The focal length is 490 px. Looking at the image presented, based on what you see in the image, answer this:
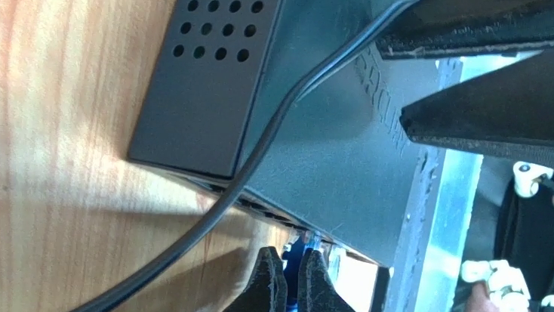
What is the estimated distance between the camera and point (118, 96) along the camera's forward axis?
9.4 cm

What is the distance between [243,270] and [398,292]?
0.26m

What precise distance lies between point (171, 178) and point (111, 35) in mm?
34

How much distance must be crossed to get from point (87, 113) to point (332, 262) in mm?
155

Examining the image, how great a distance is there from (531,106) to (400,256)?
0.24 metres

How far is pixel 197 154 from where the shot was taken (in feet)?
0.30

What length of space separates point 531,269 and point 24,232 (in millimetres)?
1006

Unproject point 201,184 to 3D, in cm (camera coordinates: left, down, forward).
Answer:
(1.7, 0.7, 11.1)

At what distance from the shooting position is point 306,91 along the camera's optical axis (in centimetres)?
10.4

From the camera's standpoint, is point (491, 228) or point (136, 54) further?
point (491, 228)

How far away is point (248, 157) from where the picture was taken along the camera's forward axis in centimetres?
9.1

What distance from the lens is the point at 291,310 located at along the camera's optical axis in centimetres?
9.3

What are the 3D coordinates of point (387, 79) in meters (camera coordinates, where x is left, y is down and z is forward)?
(-0.036, -0.024, 0.161)

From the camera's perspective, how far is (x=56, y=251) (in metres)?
0.09

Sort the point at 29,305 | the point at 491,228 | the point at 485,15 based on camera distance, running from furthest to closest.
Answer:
the point at 491,228
the point at 485,15
the point at 29,305

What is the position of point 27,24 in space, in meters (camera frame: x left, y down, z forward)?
(0.037, -0.019, 0.077)

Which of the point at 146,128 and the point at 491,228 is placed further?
the point at 491,228

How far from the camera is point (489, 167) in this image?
901 millimetres

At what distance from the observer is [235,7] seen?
100 mm

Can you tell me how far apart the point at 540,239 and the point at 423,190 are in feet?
2.17

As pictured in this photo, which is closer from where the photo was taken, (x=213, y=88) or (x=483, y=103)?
(x=213, y=88)

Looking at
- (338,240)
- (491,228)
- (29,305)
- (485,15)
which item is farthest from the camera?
(491,228)

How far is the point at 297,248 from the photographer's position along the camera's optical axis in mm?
138
